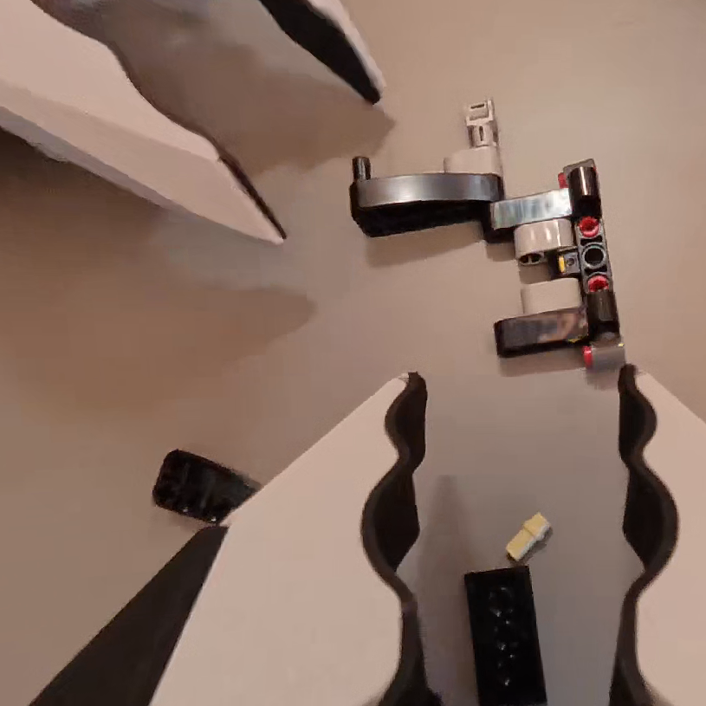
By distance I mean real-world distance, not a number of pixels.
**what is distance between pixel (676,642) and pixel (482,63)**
Roughly 181 mm in a straight line.

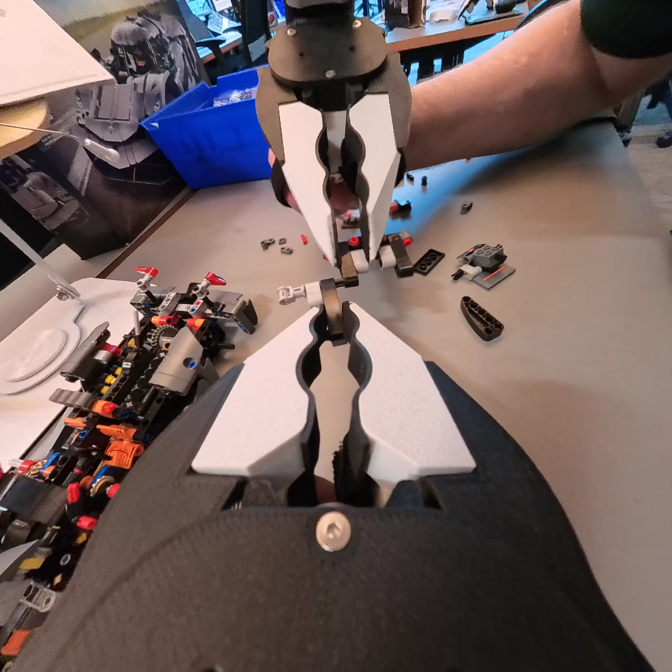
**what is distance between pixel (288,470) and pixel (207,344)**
Roughly 189 mm in a straight line.

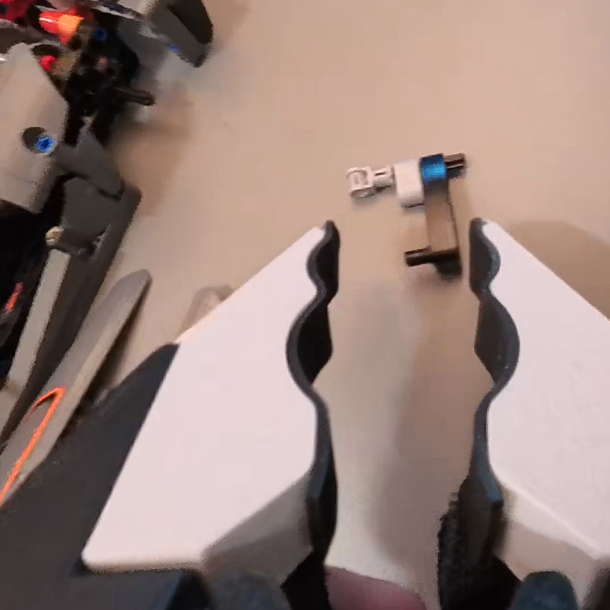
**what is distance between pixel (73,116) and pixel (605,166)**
Roughly 185 mm in a straight line.

